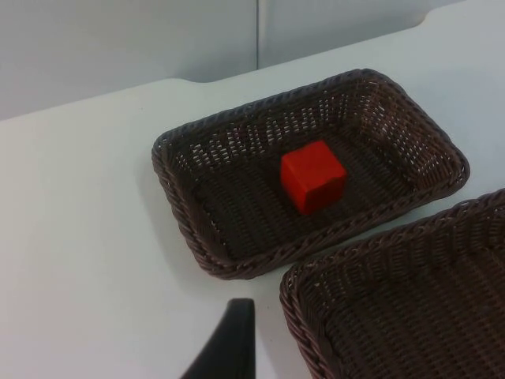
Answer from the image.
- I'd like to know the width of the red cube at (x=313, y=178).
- About 6.6 cm.
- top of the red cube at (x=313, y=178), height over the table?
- It reaches 7.0 cm.
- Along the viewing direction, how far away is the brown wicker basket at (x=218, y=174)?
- That's 55.2 cm.
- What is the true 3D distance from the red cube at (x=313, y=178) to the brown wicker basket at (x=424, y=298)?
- The distance is about 15.7 cm.
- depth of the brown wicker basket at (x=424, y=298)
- 46.8 cm.
